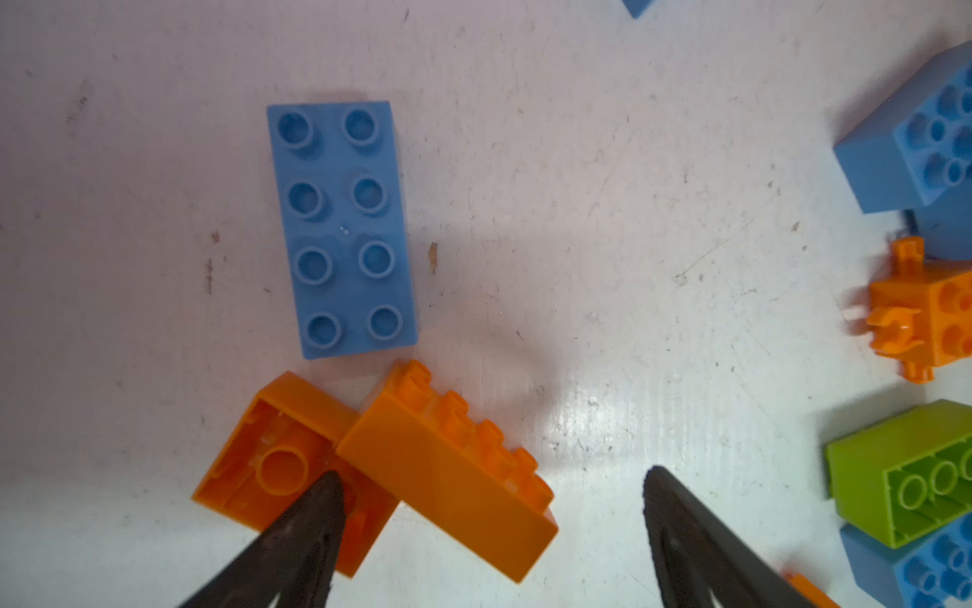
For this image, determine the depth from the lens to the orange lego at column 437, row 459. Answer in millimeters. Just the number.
94
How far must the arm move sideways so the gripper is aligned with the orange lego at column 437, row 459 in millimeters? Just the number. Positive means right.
-14
